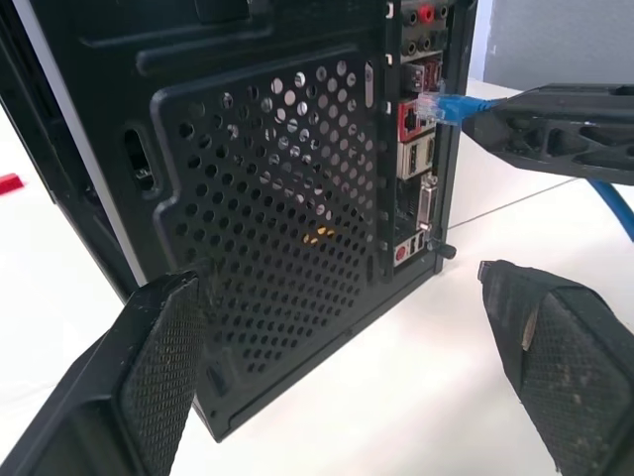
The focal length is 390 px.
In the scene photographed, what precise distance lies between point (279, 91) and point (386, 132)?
0.222 feet

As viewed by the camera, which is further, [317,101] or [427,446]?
[427,446]

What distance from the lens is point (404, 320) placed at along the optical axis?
0.262 m

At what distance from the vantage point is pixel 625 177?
0.389 ft

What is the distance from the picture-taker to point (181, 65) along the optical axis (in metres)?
0.116

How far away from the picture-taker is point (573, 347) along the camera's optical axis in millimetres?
65

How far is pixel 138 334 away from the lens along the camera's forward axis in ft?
0.214

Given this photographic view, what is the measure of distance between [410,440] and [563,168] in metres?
0.144

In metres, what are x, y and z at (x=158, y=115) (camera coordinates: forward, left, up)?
(0.116, 0.047, 0.037)

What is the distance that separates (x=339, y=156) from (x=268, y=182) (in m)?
0.038

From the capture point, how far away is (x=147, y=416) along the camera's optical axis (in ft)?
0.204

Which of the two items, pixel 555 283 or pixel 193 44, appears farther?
pixel 193 44

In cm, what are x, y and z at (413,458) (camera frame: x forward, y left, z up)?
(18.6, -4.7, -10.5)

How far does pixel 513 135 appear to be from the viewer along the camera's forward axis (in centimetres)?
14.6

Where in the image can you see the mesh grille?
[286, 198]

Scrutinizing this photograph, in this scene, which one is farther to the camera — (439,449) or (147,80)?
(439,449)

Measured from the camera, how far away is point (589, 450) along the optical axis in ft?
0.202
